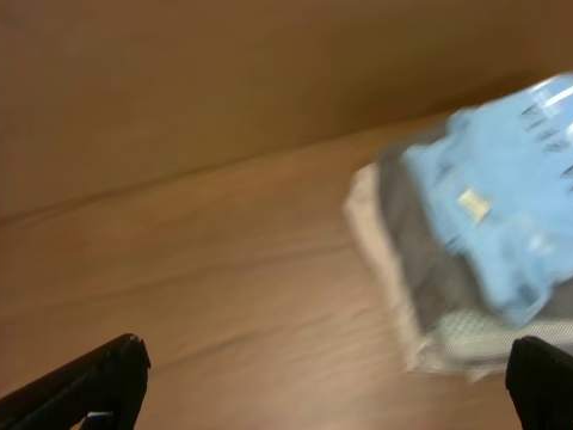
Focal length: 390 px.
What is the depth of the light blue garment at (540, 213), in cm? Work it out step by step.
Physical span ≈ 18.7 cm
Endpoints: (490, 103), (570, 277)
Apparent span = √((570 − 490)² + (277 − 103)²) = 192 px
Depth = focal length × physical span / apparent span = 390 × 18.7 / 192 = 38.0 cm
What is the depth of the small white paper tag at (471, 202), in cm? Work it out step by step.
Physical span ≈ 3.1 cm
Endpoints: (462, 193), (485, 216)
Apparent span = √((485 − 462)² + (216 − 193)²) = 33 px
Depth = focal length × physical span / apparent span = 390 × 3.1 / 33 = 36.6 cm
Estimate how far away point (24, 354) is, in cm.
52.9
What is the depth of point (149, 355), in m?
0.502
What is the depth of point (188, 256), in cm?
54.9
